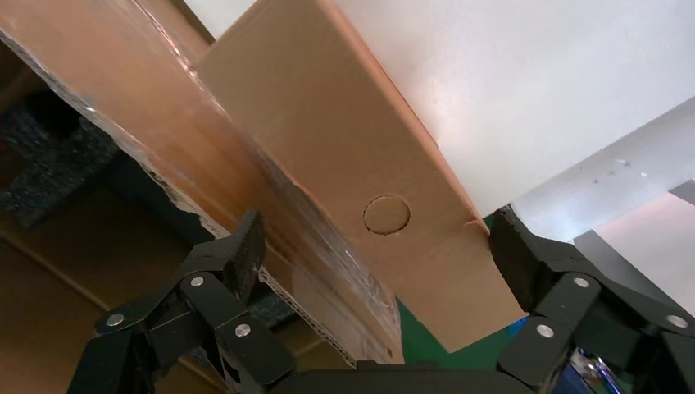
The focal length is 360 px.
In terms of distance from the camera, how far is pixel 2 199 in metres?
0.332

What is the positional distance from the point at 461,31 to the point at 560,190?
597mm

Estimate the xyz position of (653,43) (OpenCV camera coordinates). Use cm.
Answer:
(29.7, -15.4, 34.4)

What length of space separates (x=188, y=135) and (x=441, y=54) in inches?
9.81

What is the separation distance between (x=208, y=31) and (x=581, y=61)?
360 millimetres

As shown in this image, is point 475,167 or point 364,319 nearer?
point 364,319

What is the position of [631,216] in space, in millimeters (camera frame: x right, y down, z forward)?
(661, 35, 825)

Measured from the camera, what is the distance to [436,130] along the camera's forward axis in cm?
38.8

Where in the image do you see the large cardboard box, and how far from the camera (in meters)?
(206, 180), 0.208 meters

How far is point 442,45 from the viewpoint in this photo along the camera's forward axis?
339 millimetres

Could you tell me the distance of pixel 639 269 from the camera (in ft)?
2.593

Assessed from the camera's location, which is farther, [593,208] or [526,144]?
[593,208]

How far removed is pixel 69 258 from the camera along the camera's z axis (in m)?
0.367

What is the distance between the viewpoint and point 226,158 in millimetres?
236

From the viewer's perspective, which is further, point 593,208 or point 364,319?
point 593,208

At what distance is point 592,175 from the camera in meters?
0.776

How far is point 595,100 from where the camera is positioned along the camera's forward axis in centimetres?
37.1

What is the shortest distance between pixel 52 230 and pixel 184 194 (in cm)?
28.5
